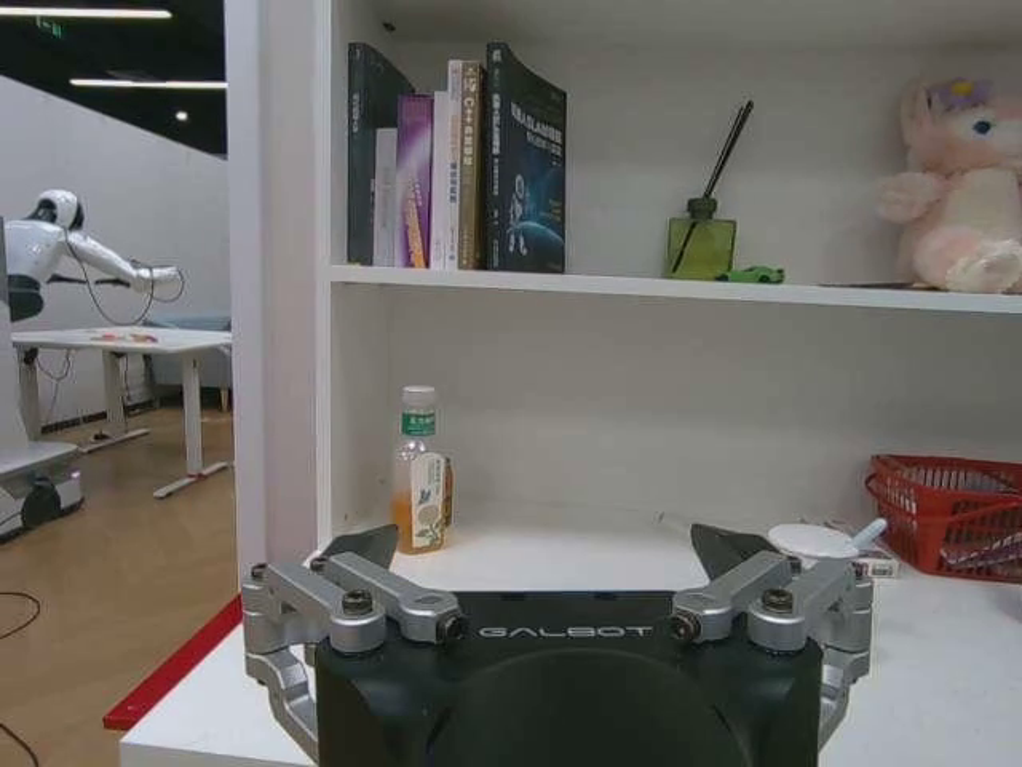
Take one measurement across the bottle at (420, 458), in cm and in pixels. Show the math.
Actual span ≈ 20.4 cm
Opposite edges: (420, 385), (420, 552)
Span in pixels = 552 − 385 = 167 px
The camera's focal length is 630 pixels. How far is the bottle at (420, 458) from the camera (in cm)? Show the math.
Distance from the camera = focal length × actual span ÷ span in pixels = 630 × 20.4 ÷ 167 = 77.0 cm
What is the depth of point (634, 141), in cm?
87.7
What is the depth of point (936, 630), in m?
0.644
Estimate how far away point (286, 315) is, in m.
0.983
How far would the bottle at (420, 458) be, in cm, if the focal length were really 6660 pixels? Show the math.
Distance from the camera = focal length × actual span ÷ span in pixels = 6660 × 20.4 ÷ 167 = 813.6 cm
